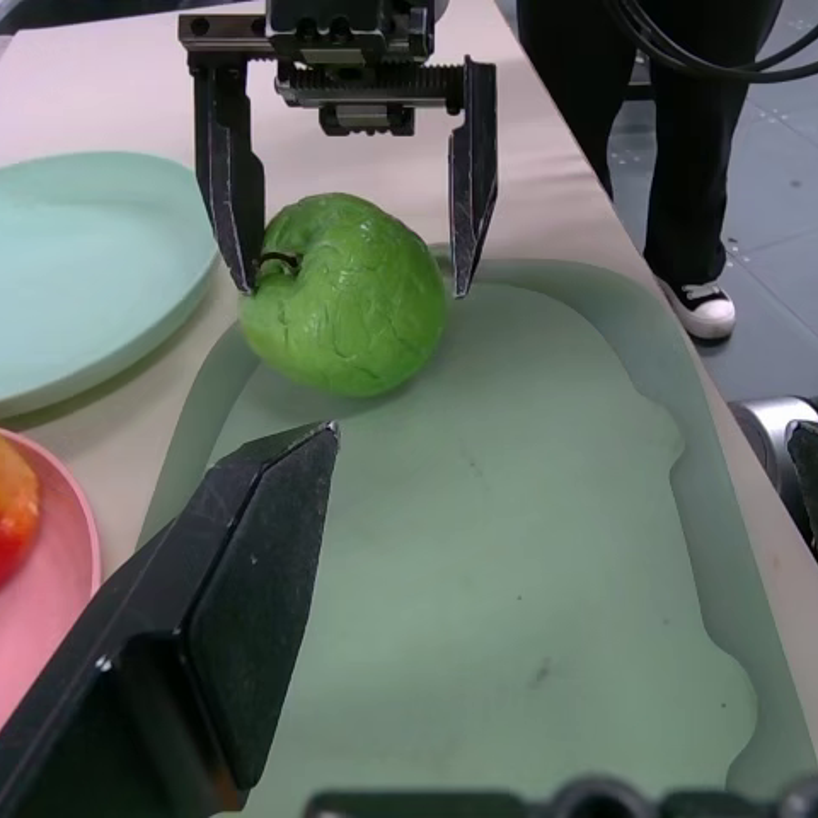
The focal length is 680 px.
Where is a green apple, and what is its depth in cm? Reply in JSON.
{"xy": [348, 322], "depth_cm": 22.8}
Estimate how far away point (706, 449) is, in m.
0.245
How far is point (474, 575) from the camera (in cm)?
21.9
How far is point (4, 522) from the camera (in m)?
0.214
